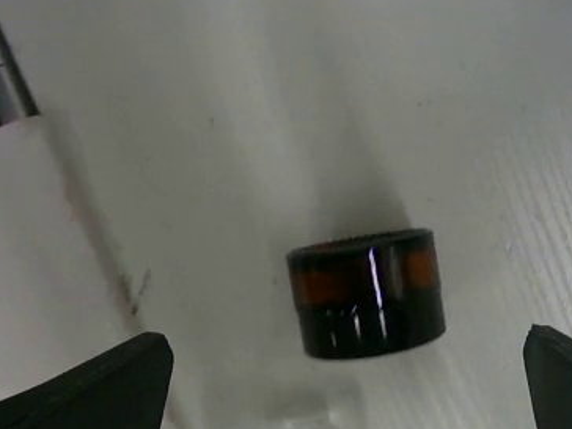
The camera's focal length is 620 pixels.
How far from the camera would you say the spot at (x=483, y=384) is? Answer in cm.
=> 20.4 centimeters.
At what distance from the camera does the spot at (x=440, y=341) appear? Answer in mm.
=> 206 millimeters.
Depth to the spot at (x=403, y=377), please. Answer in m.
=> 0.209 meters.
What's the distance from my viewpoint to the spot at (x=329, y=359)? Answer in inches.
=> 6.8 inches.
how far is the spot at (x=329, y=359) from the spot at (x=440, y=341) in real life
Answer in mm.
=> 53 millimeters.
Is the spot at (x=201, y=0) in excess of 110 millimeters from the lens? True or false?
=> True.
